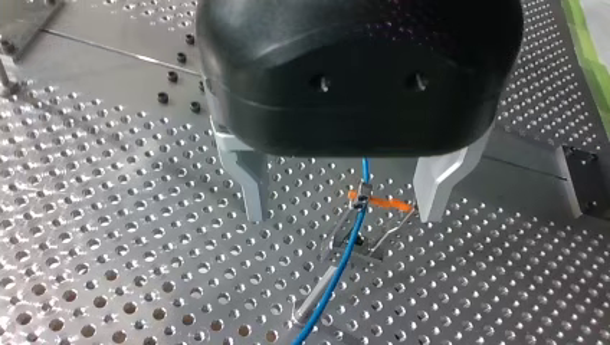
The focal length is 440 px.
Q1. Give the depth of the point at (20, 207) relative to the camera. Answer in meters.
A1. Estimated at 0.316 m.

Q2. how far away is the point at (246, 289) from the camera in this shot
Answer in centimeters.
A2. It's roughly 32.8 cm from the lens.

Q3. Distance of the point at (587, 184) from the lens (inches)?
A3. About 19.7 in from the camera.

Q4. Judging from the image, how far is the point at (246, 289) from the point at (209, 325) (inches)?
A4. Close to 1.5 in.

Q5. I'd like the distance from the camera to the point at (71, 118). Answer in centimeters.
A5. About 37.4 cm.

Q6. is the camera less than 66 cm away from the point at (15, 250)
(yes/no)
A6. yes

